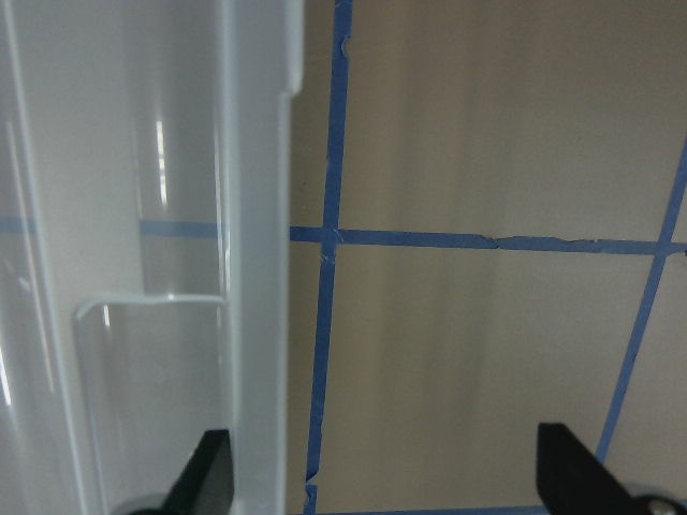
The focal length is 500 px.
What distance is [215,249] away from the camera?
0.318 meters

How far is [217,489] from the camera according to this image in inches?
5.05

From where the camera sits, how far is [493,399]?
0.382 meters

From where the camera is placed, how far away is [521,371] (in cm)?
37.7

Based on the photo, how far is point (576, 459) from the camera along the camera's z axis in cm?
12.2

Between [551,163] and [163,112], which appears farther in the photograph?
[551,163]

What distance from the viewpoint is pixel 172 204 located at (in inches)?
12.03

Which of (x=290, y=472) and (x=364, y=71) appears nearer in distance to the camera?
(x=364, y=71)

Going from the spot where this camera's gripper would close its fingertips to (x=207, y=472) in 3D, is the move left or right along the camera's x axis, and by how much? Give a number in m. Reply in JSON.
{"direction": "left", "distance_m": 0.045}

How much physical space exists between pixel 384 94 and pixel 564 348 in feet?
0.754

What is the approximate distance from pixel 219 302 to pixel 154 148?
0.105 metres

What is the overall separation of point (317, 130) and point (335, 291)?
10.7 centimetres

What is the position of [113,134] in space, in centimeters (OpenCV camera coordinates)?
(-13.4, -7.1, 28.8)

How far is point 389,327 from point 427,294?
3.6 centimetres

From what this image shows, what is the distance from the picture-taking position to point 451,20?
0.288 m

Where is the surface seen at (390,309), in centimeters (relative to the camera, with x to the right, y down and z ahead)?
(3.1, 3.6, 34.6)

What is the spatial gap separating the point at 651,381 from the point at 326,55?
0.349 meters

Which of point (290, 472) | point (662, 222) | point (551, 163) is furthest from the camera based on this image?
point (290, 472)

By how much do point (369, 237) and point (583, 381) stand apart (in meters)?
0.209

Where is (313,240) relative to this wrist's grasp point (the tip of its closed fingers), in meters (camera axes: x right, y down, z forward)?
(-0.032, -0.068, 0.164)

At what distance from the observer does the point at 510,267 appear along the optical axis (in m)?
0.346

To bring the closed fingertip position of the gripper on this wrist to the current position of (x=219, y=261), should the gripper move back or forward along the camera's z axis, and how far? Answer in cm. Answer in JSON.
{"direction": "forward", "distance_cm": 16.1}

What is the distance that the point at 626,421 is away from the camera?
1.330 feet

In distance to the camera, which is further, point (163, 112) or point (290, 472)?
point (290, 472)

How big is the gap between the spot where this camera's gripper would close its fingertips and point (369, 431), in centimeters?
23.2

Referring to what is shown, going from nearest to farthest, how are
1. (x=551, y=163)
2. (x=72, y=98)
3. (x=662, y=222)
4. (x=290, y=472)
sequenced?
(x=72, y=98), (x=551, y=163), (x=662, y=222), (x=290, y=472)

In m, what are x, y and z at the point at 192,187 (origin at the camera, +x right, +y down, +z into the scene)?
(-0.093, -0.043, 0.303)
